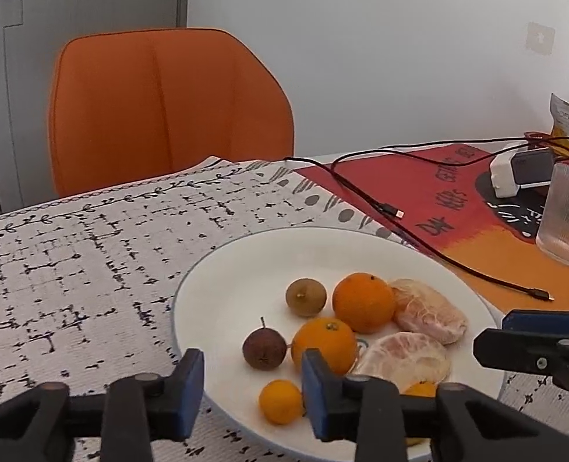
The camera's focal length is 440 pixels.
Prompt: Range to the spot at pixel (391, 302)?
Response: 27.5 cm

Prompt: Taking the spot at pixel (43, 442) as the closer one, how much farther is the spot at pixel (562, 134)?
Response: 53.9 cm

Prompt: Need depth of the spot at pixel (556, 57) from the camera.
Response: 63.0 cm

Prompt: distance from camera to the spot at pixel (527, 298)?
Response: 36.0 cm

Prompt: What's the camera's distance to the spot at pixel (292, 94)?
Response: 122.1 cm

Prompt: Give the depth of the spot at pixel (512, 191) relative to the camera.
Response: 56.1 cm

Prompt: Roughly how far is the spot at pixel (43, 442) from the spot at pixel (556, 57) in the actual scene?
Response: 86.3 cm

